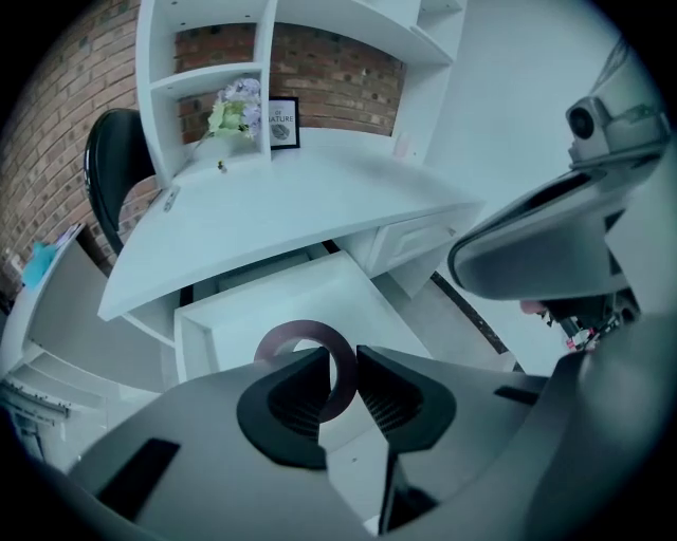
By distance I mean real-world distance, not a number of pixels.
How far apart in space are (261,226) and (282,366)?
0.492 ft

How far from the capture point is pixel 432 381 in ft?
0.169

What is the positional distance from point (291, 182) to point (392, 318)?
0.296m

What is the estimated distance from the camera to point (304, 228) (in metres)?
0.172

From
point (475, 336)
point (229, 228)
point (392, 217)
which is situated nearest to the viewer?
point (229, 228)

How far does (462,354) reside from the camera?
31.38 inches

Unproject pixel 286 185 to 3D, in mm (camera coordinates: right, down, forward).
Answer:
(-95, -145, 254)

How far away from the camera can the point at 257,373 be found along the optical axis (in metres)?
0.060

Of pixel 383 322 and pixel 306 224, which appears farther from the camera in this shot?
pixel 383 322

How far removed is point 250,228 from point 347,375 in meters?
0.172

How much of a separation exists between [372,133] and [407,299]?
3.450 feet

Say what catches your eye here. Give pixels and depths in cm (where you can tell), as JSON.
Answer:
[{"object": "worktop", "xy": [307, 201], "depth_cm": 21.8}, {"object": "open drawer", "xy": [193, 330]}]

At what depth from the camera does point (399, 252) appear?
0.330m

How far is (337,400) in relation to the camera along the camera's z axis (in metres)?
0.088

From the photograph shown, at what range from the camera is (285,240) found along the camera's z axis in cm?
15.6

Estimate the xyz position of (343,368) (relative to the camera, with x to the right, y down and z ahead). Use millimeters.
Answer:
(2, 65, 94)

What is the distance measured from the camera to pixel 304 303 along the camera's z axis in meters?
0.323

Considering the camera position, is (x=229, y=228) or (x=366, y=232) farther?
(x=366, y=232)
